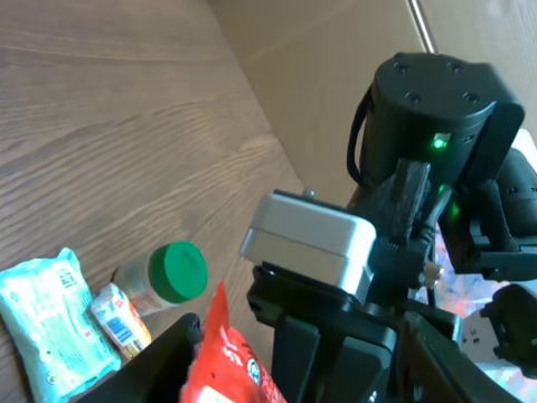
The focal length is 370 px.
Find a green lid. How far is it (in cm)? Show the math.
Pixel: (178, 264)
Edge pixels: (171, 244), (186, 301)
Span in pixels = sqrt((186 - 171)^2 + (301 - 244)^2) = 59 px
True span ≈ 6.1 cm
Depth = focal length * true span / span in pixels = 370 * 6.1 / 59 = 38.3 cm
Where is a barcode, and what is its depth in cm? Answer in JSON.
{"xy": [121, 331], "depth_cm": 34.5}
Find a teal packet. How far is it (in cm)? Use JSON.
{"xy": [39, 291], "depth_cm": 31.7}
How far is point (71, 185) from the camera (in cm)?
40.3
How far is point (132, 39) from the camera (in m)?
0.599
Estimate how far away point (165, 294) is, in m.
0.373
